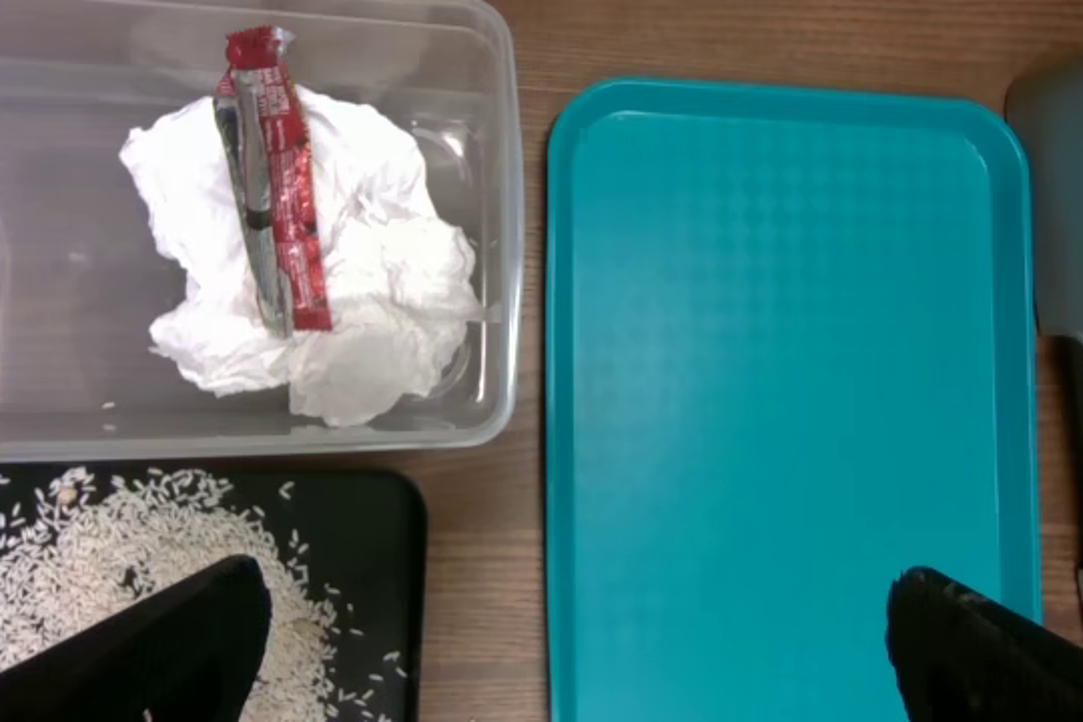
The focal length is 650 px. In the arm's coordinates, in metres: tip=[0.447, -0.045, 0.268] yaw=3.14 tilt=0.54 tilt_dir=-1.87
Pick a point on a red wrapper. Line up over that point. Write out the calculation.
Red wrapper: pixel (255, 77)
Spot straight below the gripper: (494, 449)
Error right in the image ≈ -0.098 m
Error up in the image ≈ 0.150 m
Image right, in the arm's axes = (cos(yaw), sin(yaw)) = (cos(3.14), sin(3.14)) = (-1.000, 0.002)
Image up, in the arm's axes = (-sin(yaw), cos(yaw)) = (-0.002, -1.000)
Move = error right × image right + error up × image up = -0.098 × (-1.000, 0.002) + 0.150 × (-0.002, -1.000) = (0.098, -0.150) m
New position = tip + move = (0.447, -0.045) + (0.098, -0.150) = (0.545, -0.195) m
Distance to move = √(0.098² + (-0.150)²) = 0.179 m
Already lined up (within 0.02 m)? 0.179 ≥ 0.02, so no
